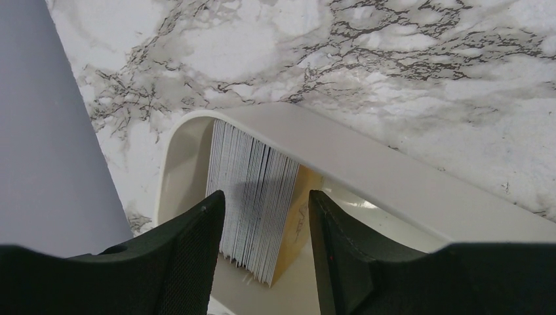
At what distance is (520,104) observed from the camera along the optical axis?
13.8cm

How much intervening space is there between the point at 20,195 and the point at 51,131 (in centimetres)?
7.0

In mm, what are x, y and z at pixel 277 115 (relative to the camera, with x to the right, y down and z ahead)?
(-2, -25, 158)

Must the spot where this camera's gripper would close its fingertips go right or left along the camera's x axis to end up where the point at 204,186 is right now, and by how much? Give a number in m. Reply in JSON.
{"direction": "left", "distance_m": 0.040}

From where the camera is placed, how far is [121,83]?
0.853 feet

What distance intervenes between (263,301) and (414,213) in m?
0.101

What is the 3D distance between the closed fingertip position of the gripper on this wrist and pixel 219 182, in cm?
3.1

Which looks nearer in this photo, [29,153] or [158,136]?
[158,136]

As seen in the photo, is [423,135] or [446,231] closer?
[446,231]

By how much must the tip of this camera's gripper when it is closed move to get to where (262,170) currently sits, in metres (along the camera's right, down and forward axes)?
(-0.002, -0.014, 0.001)

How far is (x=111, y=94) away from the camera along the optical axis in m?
0.270

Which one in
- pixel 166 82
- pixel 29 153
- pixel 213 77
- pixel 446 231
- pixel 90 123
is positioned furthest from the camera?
pixel 90 123

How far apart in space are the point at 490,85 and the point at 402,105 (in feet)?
0.137

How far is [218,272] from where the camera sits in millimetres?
168

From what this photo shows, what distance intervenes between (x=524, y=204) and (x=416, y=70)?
9.0 cm

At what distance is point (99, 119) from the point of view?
0.289 meters

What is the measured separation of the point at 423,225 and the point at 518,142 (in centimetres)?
8.5

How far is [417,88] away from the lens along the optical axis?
15.6 cm

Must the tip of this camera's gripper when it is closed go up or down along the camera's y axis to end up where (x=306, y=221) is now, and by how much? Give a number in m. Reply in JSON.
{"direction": "down", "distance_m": 0.021}

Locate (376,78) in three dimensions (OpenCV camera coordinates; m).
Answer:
(0.055, -0.048, 0.164)

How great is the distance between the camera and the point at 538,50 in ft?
0.427

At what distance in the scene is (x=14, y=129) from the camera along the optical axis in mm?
272

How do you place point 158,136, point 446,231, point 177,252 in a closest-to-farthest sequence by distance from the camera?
point 177,252
point 446,231
point 158,136

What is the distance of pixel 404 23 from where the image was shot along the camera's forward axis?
0.150m

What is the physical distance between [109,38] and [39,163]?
148 millimetres

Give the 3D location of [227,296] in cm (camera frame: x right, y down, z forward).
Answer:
(-3.0, 7.6, 15.9)
